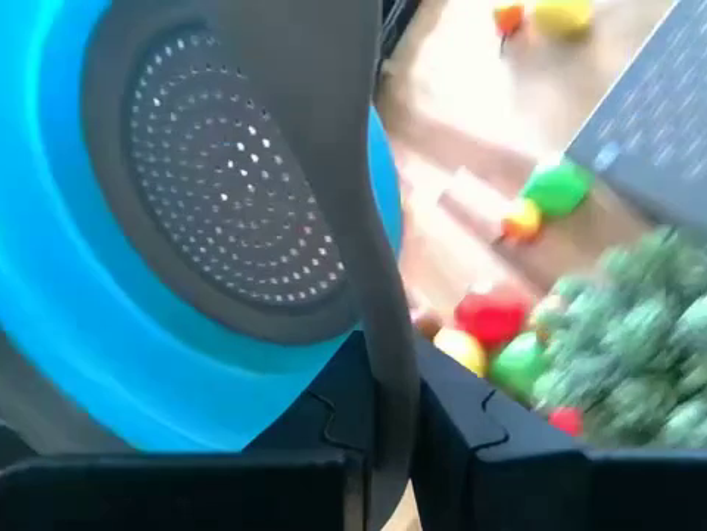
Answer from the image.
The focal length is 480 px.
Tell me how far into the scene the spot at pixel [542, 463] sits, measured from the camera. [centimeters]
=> 4.4 cm
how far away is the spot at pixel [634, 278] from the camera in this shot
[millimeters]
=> 223 mm
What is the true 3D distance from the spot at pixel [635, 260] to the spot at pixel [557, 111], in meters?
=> 0.241 m
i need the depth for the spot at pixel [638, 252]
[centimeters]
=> 22.6 cm
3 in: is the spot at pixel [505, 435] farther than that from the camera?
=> no
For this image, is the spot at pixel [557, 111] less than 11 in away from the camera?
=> no
